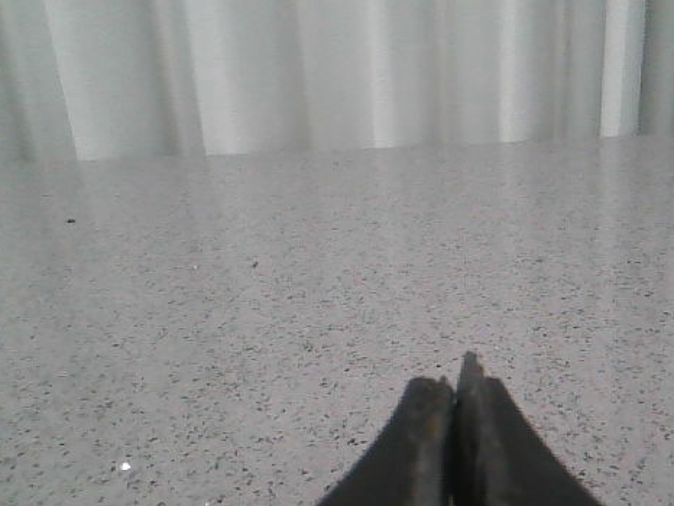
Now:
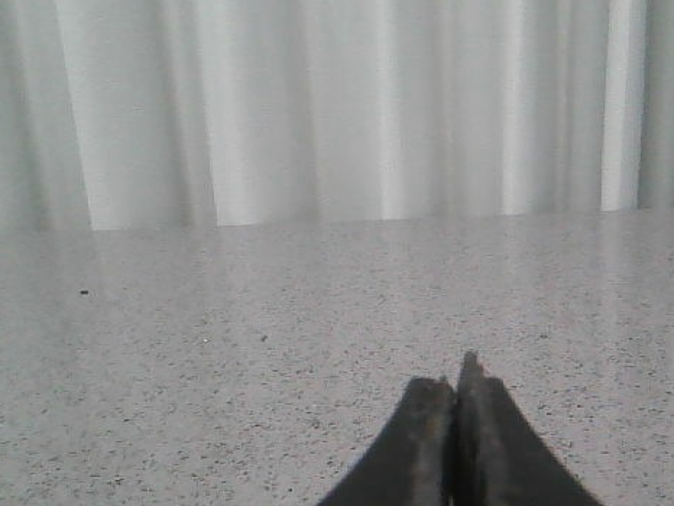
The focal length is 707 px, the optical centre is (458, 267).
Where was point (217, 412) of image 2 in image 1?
[208, 337]
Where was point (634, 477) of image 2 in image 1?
[630, 395]
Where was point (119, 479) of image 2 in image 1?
[109, 402]
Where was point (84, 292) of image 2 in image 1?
[71, 221]
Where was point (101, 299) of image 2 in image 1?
[89, 228]
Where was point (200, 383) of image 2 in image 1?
[190, 309]
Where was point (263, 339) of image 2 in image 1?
[255, 265]
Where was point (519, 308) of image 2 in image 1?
[515, 233]
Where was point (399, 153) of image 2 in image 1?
[392, 78]
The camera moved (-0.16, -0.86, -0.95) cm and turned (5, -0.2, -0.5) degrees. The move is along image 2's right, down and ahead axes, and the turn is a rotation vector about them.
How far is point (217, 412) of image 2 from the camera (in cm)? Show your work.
Same point in image 1: (208, 337)
Lens distortion: small
With the camera's turn undone = (208, 337) rotated by (-5, 0.2, 0.5) degrees = (207, 398)
Disparity in y = 398 - 412 = -14 px
Pixels from centre = 398 - 267 = 131 px
Depth = (focal length * move down - pixels from centre * move ahead) / disparity = (707 * (-0.86) - 131 * (-0.95)) / (-14) = (-608.02 - (-124.45)) / (-14) = -483.57 / (-14) = 34.5 cm
